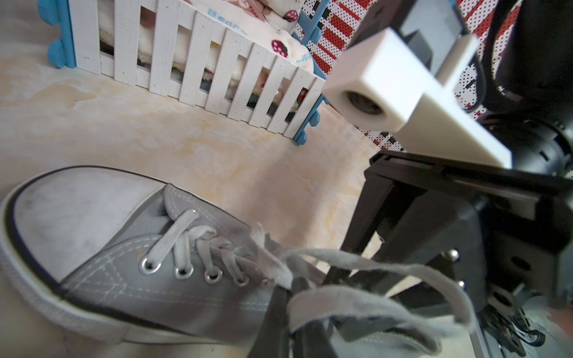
(1) How far off is the shoe at (130,261) from the fingertips in each gripper direction?
Solution: The fingertips need to go 8.0 cm to the left, 0.7 cm up and 0.9 cm forward.
